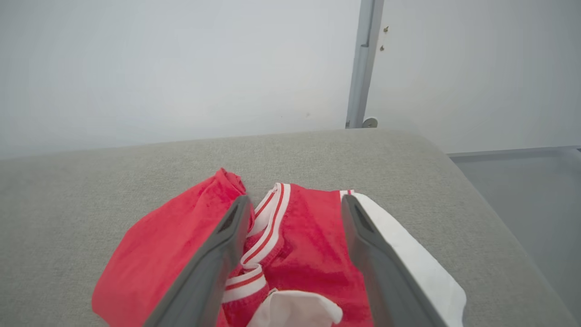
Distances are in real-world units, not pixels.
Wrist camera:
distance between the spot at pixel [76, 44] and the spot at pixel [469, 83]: 91.2 cm
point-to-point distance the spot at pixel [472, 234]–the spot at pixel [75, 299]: 41.5 cm
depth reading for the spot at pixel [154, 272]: 17.8 cm
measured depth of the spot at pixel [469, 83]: 58.9 cm
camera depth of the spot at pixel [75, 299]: 20.6 cm
